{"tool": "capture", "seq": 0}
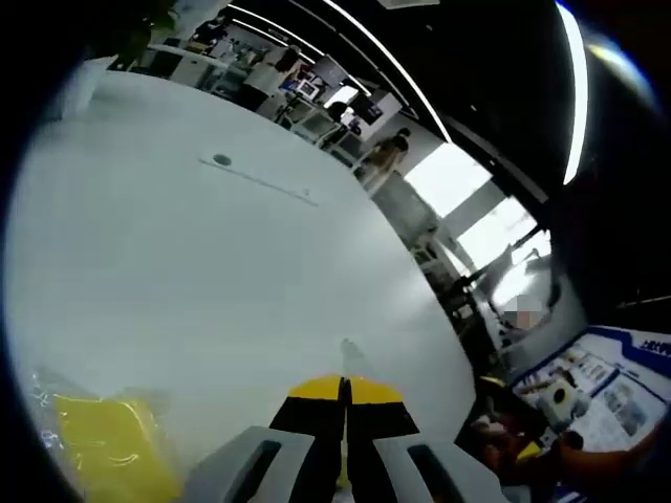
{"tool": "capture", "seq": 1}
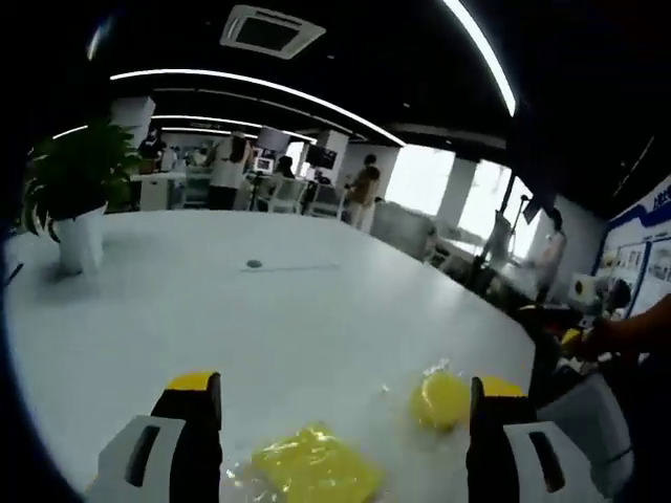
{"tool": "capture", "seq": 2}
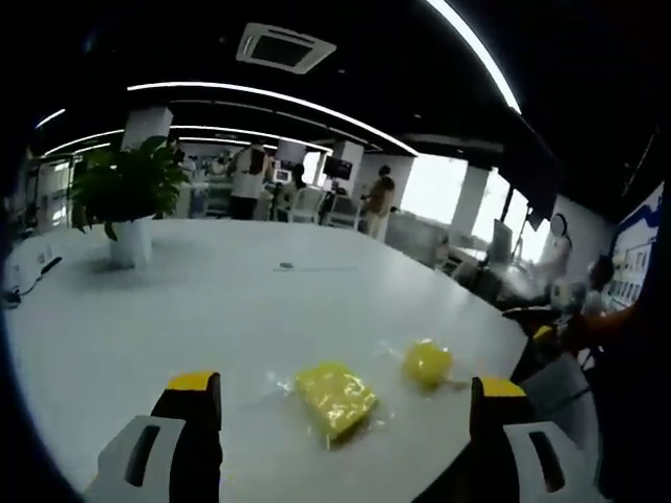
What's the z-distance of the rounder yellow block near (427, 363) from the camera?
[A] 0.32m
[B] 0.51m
A
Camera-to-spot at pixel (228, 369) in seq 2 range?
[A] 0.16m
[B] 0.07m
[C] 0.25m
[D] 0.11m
C
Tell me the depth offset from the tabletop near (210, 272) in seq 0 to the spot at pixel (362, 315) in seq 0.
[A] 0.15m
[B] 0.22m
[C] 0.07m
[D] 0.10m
A
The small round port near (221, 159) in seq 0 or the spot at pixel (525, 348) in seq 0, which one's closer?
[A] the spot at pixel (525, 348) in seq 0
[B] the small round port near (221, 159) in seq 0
B
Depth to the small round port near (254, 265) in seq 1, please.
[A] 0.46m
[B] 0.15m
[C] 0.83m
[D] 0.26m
A
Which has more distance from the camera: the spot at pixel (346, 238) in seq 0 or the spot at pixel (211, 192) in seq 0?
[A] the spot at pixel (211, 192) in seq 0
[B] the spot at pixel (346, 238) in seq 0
B
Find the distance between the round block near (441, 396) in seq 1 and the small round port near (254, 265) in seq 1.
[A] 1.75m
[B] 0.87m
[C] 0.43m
C
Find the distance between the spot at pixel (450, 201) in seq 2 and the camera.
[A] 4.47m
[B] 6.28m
A
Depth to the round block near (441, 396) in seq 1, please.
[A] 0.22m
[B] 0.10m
A
